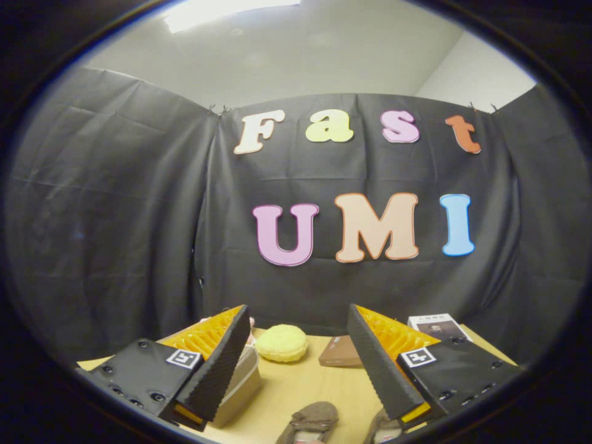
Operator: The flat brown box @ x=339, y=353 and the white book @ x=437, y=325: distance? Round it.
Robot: 0.33 meters
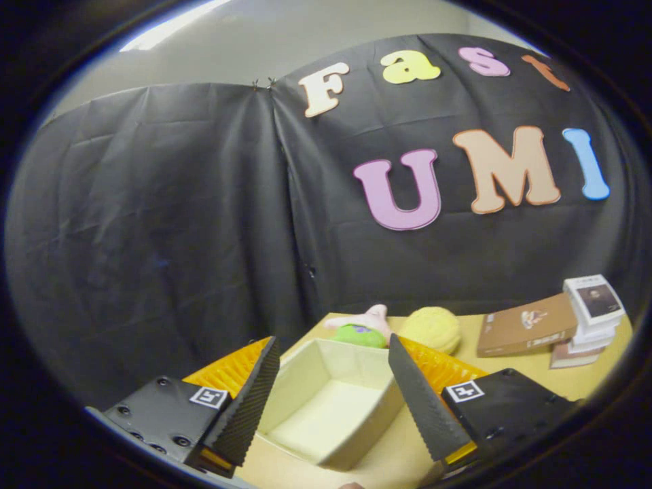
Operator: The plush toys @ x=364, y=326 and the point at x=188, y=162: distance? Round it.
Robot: 0.87 meters
